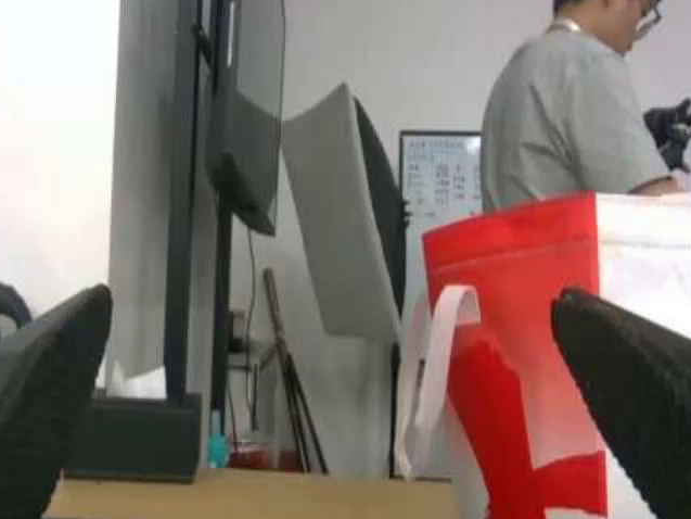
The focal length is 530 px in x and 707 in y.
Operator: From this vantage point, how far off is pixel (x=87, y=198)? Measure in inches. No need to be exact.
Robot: 35 inches
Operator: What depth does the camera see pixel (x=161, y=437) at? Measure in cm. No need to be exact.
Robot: 79 centimeters
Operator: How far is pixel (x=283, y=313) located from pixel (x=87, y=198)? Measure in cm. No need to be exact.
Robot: 215 centimeters
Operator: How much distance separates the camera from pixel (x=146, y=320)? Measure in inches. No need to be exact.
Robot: 43 inches
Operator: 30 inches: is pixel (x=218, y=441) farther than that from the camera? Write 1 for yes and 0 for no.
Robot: 1
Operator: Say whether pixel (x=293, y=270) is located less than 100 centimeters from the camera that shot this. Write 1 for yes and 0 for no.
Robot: 0
